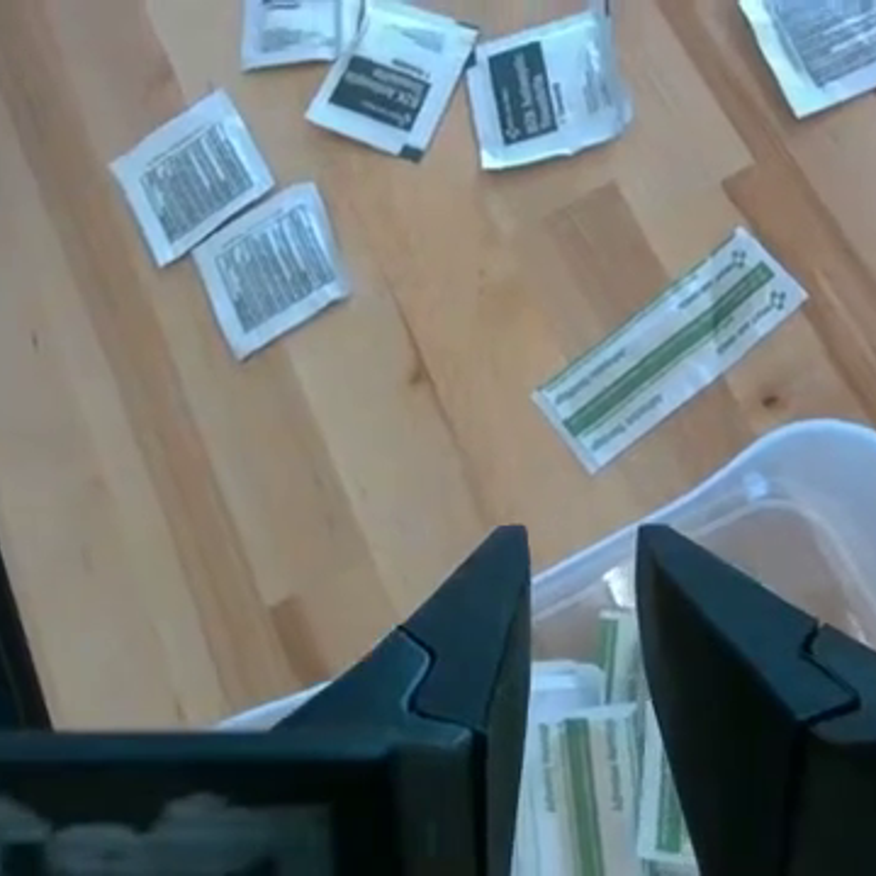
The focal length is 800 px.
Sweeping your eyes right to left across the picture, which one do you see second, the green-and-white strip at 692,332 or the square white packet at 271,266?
the square white packet

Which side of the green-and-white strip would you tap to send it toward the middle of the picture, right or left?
right

